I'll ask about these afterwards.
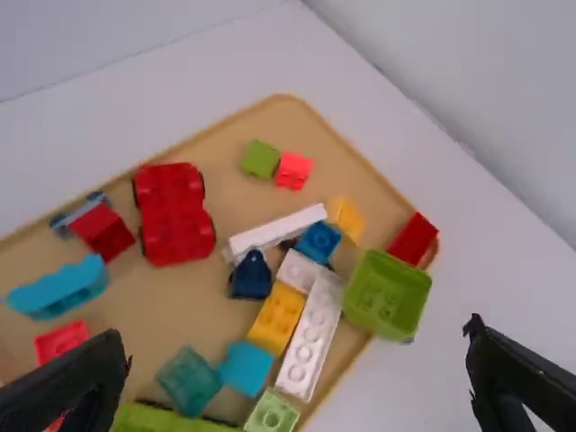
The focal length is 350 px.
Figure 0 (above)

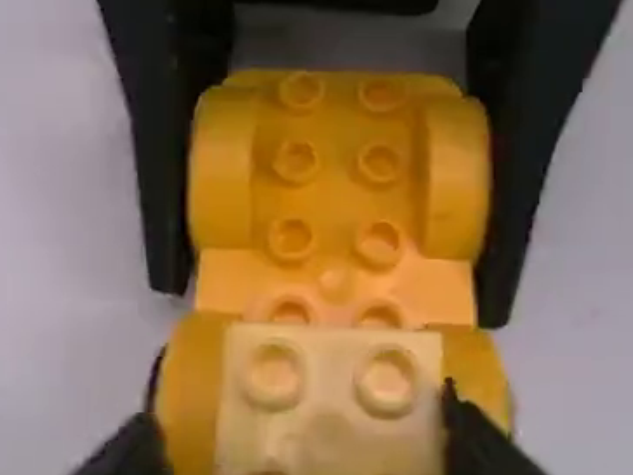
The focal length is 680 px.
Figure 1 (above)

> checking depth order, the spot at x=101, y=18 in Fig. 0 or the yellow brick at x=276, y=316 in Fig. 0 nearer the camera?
That would be the yellow brick at x=276, y=316 in Fig. 0.
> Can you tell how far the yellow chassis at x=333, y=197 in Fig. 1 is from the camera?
The depth is 12.7 centimetres.
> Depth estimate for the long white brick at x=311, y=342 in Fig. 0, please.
That's 29.5 centimetres.
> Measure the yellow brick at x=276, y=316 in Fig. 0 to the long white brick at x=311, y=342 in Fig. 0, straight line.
It comes to 3.7 centimetres.
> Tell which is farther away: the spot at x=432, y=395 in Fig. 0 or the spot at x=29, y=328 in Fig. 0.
The spot at x=432, y=395 in Fig. 0 is farther.
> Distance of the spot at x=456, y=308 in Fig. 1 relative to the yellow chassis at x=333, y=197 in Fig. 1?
It comes to 3.0 centimetres.
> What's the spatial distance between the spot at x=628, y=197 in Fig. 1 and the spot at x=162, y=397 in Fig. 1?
Straight line: 11.4 centimetres.
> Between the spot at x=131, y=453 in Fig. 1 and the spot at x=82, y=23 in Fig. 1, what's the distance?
approx 13.1 centimetres
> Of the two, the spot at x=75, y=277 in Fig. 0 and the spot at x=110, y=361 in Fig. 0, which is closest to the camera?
The closer one is the spot at x=110, y=361 in Fig. 0.
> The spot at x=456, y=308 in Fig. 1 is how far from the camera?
The spot at x=456, y=308 in Fig. 1 sits about 12.1 centimetres away.
